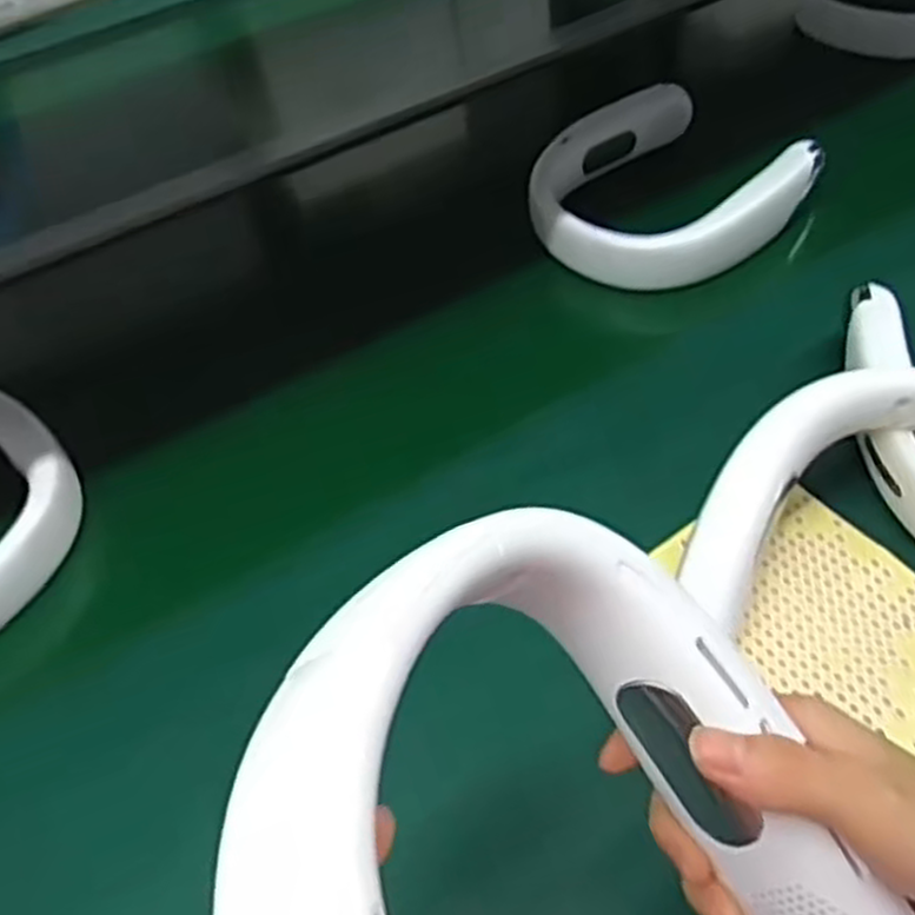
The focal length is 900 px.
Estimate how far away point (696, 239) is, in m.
0.66
